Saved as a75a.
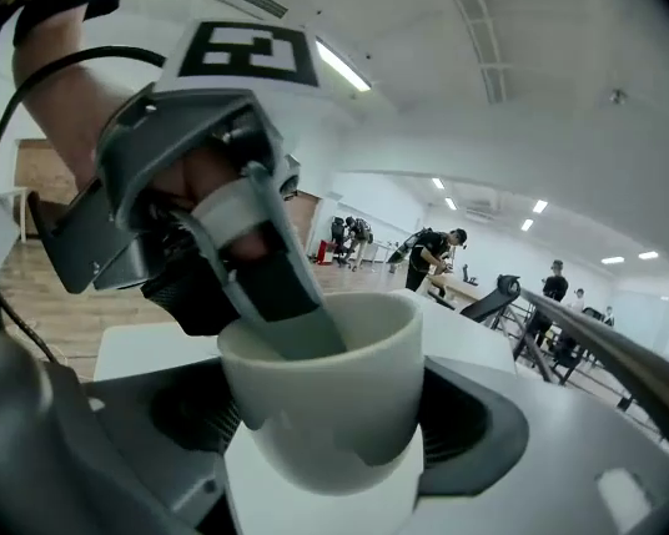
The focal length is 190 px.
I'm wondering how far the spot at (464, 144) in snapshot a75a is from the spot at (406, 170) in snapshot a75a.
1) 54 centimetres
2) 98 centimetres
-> 2
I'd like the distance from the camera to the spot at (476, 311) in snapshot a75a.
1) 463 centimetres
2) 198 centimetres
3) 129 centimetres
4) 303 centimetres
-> 3
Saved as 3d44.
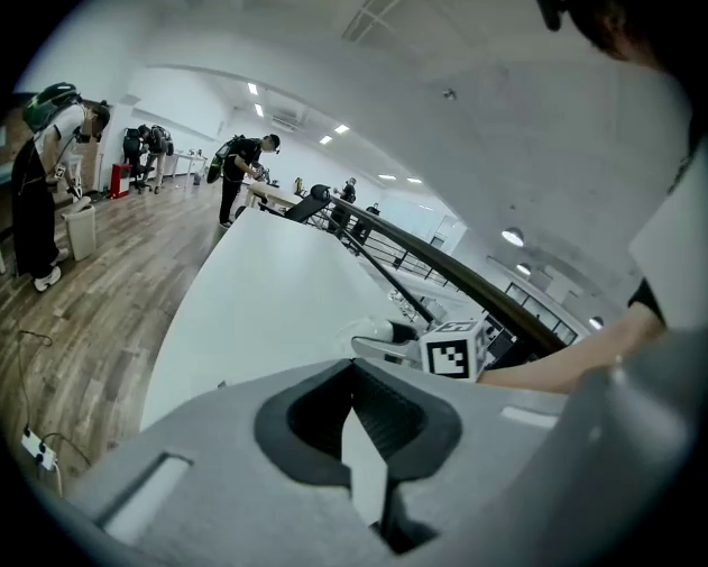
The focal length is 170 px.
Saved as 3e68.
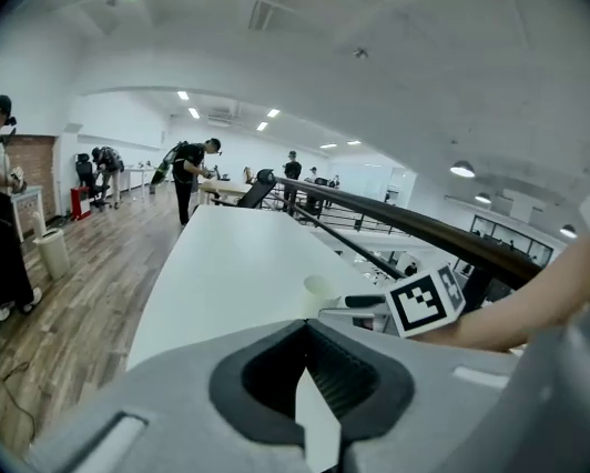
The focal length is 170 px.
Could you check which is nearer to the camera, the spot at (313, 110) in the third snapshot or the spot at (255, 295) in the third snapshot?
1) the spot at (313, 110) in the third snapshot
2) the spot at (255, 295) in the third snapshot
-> 2
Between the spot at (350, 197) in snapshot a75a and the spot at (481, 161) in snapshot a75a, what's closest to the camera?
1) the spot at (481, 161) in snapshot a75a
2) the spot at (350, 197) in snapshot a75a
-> 1
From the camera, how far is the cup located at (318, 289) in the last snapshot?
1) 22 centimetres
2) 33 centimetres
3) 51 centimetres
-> 2
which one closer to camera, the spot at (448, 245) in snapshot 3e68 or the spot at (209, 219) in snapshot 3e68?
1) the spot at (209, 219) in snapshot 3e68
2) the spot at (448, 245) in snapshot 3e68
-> 2
